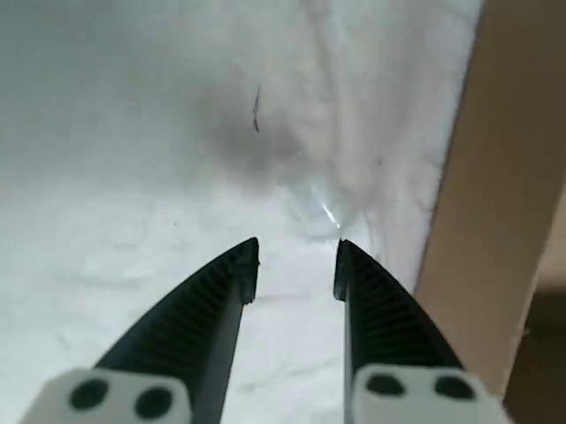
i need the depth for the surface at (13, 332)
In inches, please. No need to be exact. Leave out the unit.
6

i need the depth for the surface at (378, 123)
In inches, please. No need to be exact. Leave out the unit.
6

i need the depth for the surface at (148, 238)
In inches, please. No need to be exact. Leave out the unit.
6

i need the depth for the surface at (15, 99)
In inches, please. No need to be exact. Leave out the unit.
5

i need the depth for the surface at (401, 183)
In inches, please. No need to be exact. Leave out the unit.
7

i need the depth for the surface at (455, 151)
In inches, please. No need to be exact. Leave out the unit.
7

